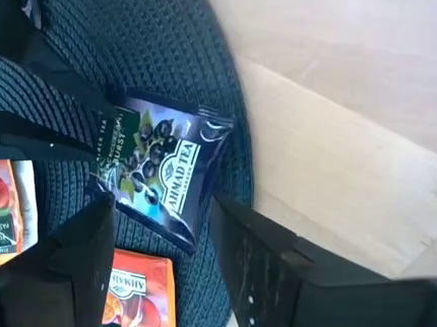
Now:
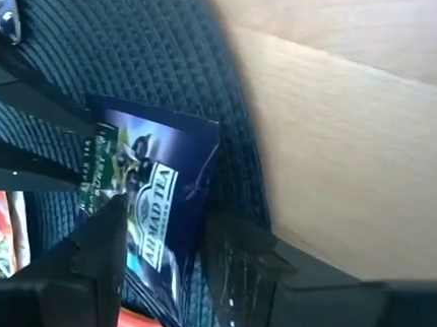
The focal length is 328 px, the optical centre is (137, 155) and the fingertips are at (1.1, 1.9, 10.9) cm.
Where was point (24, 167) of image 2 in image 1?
[58, 140]
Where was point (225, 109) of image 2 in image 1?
[229, 110]
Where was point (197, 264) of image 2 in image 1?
[205, 224]
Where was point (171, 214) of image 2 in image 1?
[193, 175]
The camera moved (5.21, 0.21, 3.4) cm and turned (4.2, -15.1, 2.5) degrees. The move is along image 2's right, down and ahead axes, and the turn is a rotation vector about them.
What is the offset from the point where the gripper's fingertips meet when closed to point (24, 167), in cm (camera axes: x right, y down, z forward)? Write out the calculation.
Same point in image 1: (58, 140)
Lens distortion: small
Without the rotation = (58, 140) rotated by (-4.2, 15.1, -2.5) degrees = (146, 166)
Shift in x = 146 - 24 = 122 px
Pixels from centre = 146 - 137 = 9 px
Depth = (focal length * move right - pixels from centre * move ahead) / shift = (328 * 5.21 - 9 * 3.4) / 122 = (1708.88 - 30.6) / 122 = 1678.28 / 122 = 13.8 cm
Right of the camera = (x - centre x) * depth / focal length = (24 - 137) * 13.8 / 328 = -4.8 cm
Down from the camera = (y - centre y) * depth / focal length = (167 - 155) * 13.8 / 328 = 0.5 cm
Offset = (right, down, depth) - fingertips = (-4.8, 0.5, 13.8) - (1.1, 1.9, 10.9) = (-5.9, -1.4, 2.9) cm
Between the fingers? no
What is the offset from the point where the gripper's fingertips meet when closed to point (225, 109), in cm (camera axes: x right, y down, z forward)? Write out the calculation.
Same point in image 1: (229, 110)
Lens distortion: small
Without the rotation = (229, 110) rotated by (-4.2, 15.1, -2.5) degrees = (329, 124)
Shift in x = 329 - 225 = 104 px
Pixels from centre = 329 - 137 = 192 px
Depth = (focal length * move right - pixels from centre * move ahead) / shift = (328 * 5.21 - 192 * 3.4) / 104 = (1708.88 - 652.8) / 104 = 1056.08 / 104 = 10.2 cm
Right of the camera = (x - centre x) * depth / focal length = (225 - 137) * 10.2 / 328 = 2.7 cm
Down from the camera = (y - centre y) * depth / focal length = (109 - 155) * 10.2 / 328 = -1.4 cm
Offset = (right, down, depth) - fingertips = (2.7, -1.4, 10.2) - (1.1, 1.9, 10.9) = (1.6, -3.3, -0.7) cm
Between the fingers? no
